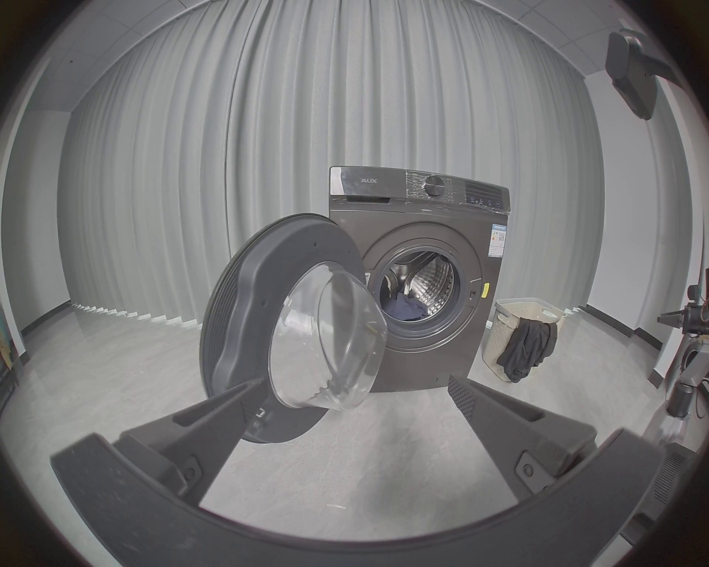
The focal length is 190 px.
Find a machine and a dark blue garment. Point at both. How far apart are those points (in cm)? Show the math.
Machine: at (427, 233), depth ≈ 55.3 cm
Dark blue garment: at (404, 308), depth ≈ 76.5 cm
Gap in the image plane ≈ 25.3 cm
Depth gap = 76.5 - 55.3 = 21.2 cm
Total distance = sqrt(gap in the image plane^2 + depth gap^2) = sqrt(25.3^2 + 21.2^2) = 33.0 cm
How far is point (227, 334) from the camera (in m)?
0.202
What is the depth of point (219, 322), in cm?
19.4
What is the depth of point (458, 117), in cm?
85.3
